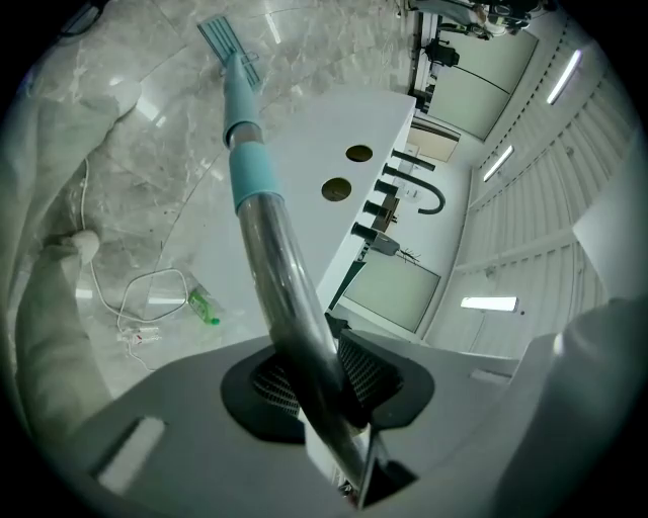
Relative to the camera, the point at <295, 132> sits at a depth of 0.625 m.
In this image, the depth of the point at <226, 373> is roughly 0.053 m.
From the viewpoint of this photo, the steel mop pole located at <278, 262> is 0.090 m away.
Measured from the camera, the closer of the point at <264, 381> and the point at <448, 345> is the point at <264, 381>.
